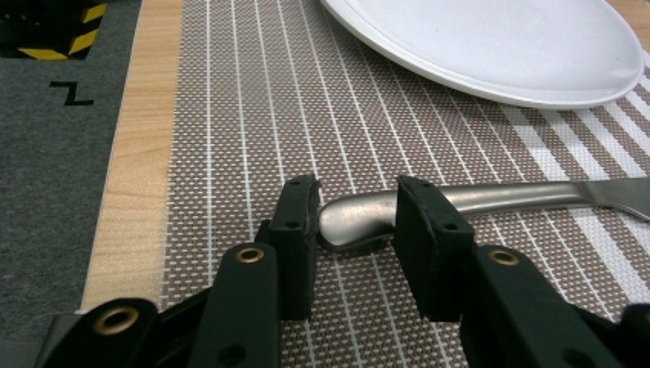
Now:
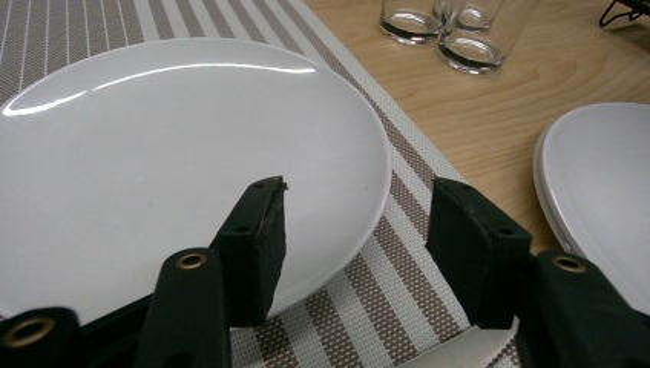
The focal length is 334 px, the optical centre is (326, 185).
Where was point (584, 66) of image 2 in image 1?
out of view
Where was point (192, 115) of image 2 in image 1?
out of view
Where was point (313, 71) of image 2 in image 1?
out of view
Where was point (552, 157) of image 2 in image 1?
out of view
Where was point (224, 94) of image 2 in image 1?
out of view
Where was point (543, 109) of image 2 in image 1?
out of view
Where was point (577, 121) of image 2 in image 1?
out of view
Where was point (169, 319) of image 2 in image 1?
on the gripper
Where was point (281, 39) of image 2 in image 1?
out of view
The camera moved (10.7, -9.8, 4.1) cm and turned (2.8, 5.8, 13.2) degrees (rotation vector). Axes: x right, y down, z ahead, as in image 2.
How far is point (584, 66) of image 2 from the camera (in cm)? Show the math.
Match in image 1: out of view, so can't triangulate
Depth by eye ≈ 30.6 cm
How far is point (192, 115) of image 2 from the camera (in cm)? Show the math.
Match in image 1: out of view, so can't triangulate
Depth by eye ≈ 20.0 cm
